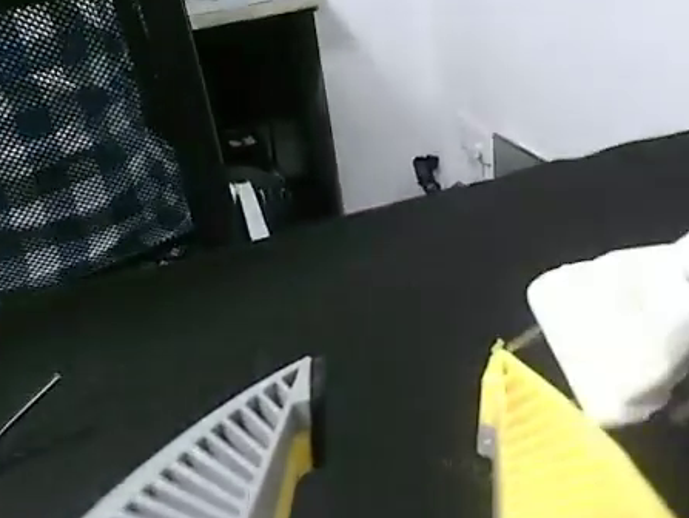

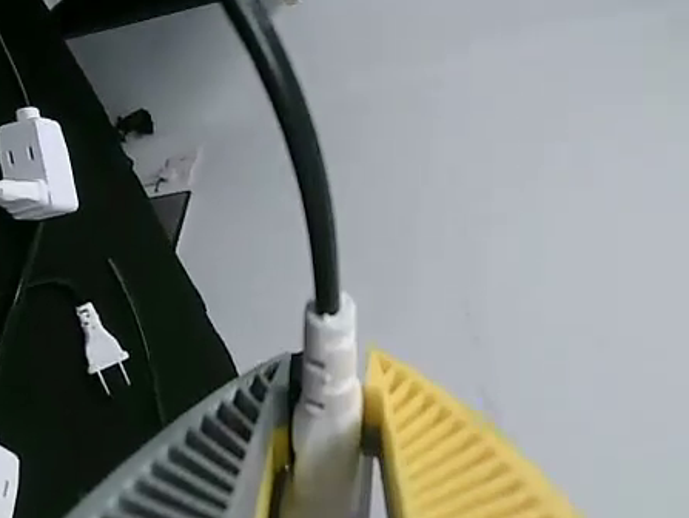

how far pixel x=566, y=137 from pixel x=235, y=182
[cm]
67 cm
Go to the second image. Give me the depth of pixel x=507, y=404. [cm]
99 cm
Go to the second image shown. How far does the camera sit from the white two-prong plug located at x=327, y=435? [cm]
12 cm
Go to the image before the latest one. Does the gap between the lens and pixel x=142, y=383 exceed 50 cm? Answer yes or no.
no
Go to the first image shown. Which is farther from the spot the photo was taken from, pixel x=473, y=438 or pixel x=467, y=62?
pixel x=467, y=62
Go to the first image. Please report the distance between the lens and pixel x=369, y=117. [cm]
164 cm
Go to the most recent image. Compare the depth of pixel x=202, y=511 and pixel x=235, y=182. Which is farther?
pixel x=235, y=182
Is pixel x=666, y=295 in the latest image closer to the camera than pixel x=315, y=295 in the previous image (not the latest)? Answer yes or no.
no
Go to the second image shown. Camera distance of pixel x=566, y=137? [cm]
125 cm
